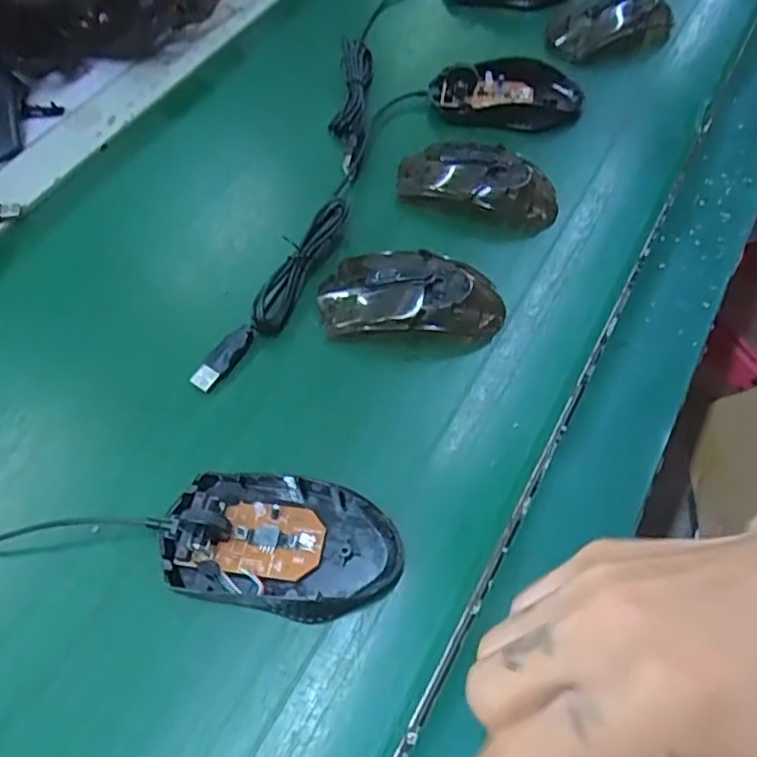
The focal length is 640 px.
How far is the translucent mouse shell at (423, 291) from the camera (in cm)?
38.4
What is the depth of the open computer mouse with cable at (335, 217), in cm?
45.0
